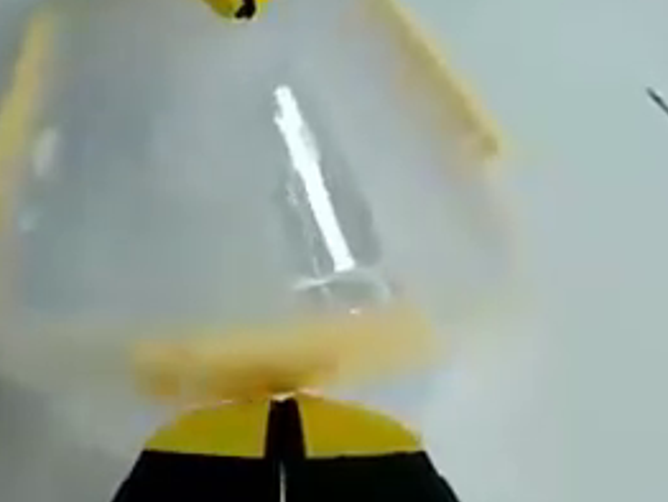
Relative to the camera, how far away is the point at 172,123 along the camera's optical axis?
0.259 meters

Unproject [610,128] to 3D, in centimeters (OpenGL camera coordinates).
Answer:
(19.5, 7.8, -33.4)

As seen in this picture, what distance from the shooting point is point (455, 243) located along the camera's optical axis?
0.240 m

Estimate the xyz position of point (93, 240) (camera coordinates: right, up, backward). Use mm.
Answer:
(-98, 2, -204)

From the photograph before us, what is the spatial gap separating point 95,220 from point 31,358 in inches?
2.70

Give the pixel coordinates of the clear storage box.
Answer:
(240, 194)

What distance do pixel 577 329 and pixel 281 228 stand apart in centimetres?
13.7

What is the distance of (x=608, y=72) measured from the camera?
39.7 centimetres

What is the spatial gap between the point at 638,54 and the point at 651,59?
16 mm

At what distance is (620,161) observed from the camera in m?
0.309

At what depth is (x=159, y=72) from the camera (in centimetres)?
28.6

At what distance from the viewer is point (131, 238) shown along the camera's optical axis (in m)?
0.210

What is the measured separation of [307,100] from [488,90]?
12.7 centimetres

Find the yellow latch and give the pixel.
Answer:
[253, 358]

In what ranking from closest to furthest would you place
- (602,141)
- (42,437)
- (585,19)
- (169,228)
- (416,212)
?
1. (42,437)
2. (169,228)
3. (416,212)
4. (602,141)
5. (585,19)

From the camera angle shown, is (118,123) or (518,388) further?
(118,123)

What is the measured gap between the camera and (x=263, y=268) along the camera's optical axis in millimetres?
213

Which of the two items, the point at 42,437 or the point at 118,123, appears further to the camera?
the point at 118,123

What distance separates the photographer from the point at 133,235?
0.691ft
